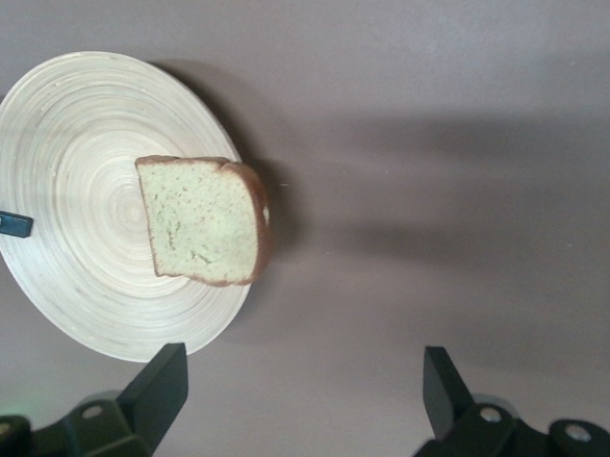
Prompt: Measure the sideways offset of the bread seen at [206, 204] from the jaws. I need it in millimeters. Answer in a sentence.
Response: Compared with the fingertips, the bread seen at [206, 204] sits off to the side by 101 millimeters left.

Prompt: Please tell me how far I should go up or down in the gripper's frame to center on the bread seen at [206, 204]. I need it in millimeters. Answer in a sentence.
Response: For the arm to point straight at the bread seen at [206, 204], its up/down shift in the gripper's frame is 41 millimeters up.

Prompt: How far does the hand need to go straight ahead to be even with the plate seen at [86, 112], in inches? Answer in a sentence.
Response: Projected onto the approach axis, the distance from the fingertips to the plate seen at [86, 112] comes to 9.8 inches.

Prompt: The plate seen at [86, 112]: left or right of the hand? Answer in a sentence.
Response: The plate seen at [86, 112] is positioned to the gripper's left.

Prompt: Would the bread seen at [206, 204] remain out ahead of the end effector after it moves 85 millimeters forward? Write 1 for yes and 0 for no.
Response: 1

